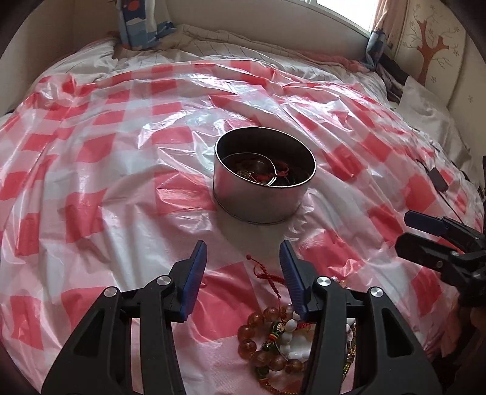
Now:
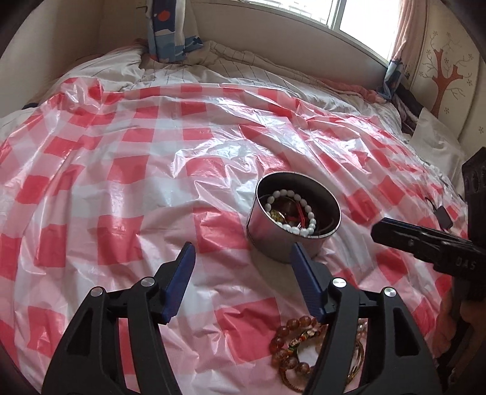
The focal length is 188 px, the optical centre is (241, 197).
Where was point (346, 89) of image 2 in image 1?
[327, 60]
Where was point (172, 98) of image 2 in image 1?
[143, 80]
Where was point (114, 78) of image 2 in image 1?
[87, 71]
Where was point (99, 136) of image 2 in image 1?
[73, 126]
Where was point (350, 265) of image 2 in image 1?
[335, 224]
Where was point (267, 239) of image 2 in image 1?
[231, 196]
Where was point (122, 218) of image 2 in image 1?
[88, 193]
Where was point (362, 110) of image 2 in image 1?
[344, 78]
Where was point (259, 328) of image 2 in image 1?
[226, 300]
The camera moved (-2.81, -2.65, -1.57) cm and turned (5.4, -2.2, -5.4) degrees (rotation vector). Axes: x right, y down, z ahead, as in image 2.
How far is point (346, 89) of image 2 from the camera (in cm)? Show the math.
Same point in image 1: (327, 60)
Lens distortion: too large to triangulate
Depth by eye ~ 88.8 cm
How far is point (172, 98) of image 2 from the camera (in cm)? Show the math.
Same point in image 1: (143, 80)
Lens distortion: too large to triangulate
Depth by eye ~ 39.3 cm
